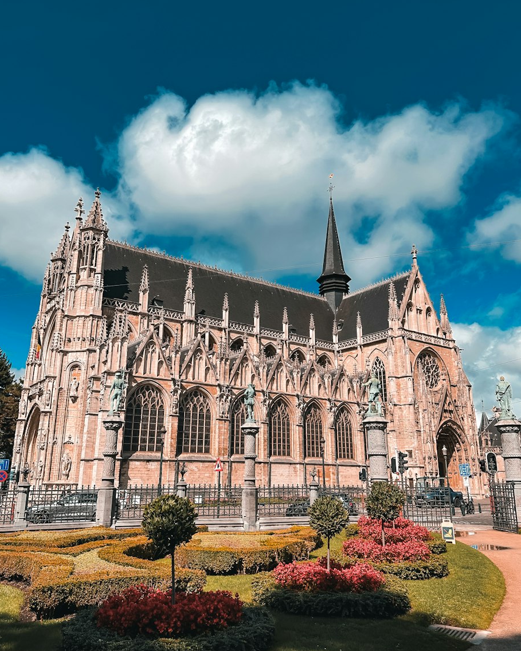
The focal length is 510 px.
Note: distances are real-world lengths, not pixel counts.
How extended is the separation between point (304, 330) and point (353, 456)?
1313 centimetres

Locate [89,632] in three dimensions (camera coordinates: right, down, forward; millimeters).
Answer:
(-2224, 4002, 6701)

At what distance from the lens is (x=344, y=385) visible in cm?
4522

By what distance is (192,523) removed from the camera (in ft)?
26.7

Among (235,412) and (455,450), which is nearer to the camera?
(235,412)

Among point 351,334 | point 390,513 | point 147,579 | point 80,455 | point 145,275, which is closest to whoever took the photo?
point 147,579

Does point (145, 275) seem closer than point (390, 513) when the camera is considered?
No

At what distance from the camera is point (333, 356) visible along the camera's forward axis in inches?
2022

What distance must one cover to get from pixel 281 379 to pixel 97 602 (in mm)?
32859

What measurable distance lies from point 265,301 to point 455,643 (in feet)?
147

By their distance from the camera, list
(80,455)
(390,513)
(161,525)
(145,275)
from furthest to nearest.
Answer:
1. (145,275)
2. (80,455)
3. (390,513)
4. (161,525)

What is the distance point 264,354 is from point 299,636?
36003mm

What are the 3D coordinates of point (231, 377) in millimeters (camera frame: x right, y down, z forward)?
(-2193, 3931, 38288)

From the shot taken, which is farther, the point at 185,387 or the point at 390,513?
the point at 185,387

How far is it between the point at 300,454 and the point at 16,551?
29442mm

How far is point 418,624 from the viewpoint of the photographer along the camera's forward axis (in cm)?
834

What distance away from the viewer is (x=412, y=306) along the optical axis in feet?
164

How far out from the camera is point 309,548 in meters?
14.6

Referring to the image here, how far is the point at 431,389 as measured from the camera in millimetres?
47566

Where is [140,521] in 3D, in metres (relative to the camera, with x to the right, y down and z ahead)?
(-4.88, 7.93, 20.78)

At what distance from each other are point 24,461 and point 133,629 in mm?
35948

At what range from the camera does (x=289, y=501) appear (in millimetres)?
24864

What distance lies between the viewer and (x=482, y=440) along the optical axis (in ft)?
226
